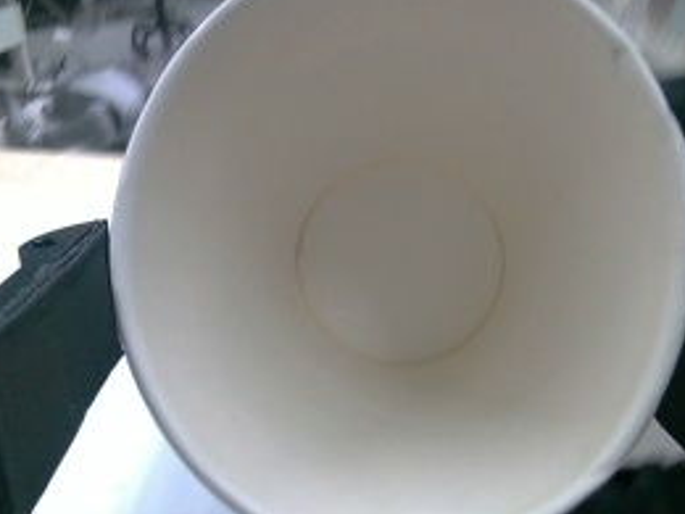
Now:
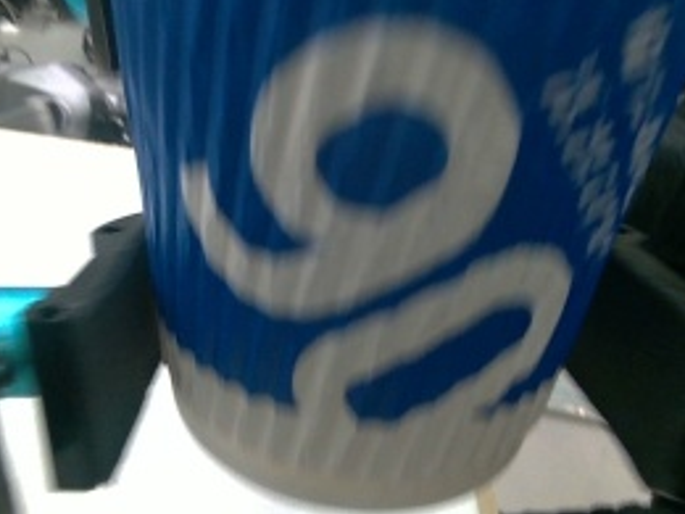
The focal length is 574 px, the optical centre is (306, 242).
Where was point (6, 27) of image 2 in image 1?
[59, 35]
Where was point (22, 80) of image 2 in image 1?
[80, 90]
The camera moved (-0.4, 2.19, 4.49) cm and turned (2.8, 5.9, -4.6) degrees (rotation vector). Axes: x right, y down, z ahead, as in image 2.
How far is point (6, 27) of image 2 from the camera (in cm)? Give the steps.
Match in image 1: (59, 35)
Lens distortion: small
With the camera's turn undone = (59, 35) rotated by (-2.8, -5.9, 4.6) degrees = (8, 35)
Shift in y = 35 - 27 = 8 px, too small to triangulate
Depth by eye ≈ 302.3 cm
